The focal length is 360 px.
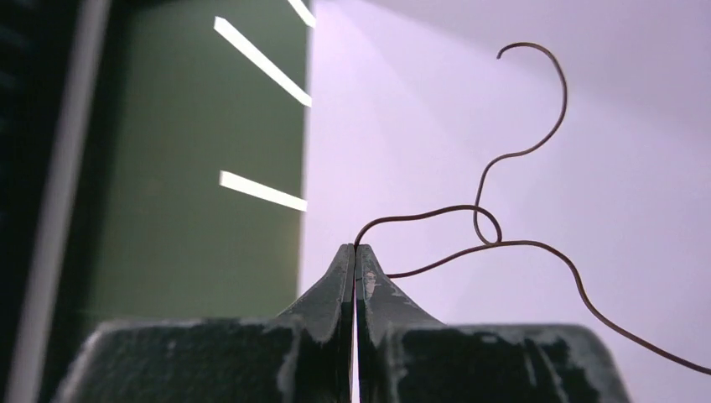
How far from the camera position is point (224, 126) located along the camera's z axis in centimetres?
118.3

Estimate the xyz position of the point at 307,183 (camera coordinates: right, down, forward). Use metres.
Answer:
(-0.118, -0.042, 0.791)

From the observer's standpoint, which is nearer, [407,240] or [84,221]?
[407,240]

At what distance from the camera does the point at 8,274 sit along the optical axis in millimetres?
1161

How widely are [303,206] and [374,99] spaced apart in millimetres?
272

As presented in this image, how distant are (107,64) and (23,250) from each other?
0.751 meters

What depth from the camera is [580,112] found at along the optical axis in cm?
61.4

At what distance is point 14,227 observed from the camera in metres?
1.184

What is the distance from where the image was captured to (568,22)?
64.4 cm

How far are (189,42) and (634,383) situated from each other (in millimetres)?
1542

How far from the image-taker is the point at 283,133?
1.099 meters

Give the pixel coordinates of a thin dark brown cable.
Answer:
(537, 147)

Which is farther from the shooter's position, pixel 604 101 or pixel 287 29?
pixel 287 29

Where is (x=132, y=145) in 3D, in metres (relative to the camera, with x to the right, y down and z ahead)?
(-0.840, -0.209, 1.317)

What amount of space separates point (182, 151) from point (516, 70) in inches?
41.88

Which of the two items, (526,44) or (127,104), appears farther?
(127,104)

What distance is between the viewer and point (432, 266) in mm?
664

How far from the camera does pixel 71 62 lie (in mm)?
1378
